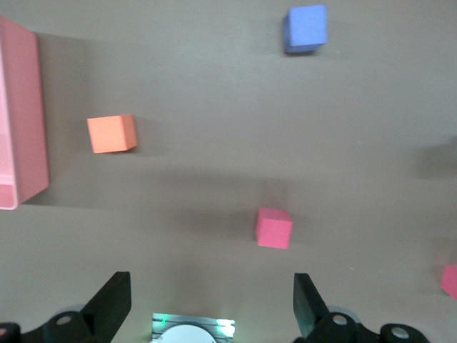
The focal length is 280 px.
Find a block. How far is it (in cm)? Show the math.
Location: (113, 133)
Opposite edges: (90, 136), (135, 131)
Size in the image = √((135 − 90)² + (136 − 131)²) = 45 px
Real size ≈ 8.1 cm
Depth = focal length × real size ÷ size in the image = 280 × 8.1 ÷ 45 = 50.4 cm
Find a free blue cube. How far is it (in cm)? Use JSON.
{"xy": [305, 21], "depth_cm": 44.8}
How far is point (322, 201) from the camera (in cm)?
58.7
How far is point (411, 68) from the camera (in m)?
0.521
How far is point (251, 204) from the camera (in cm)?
58.9
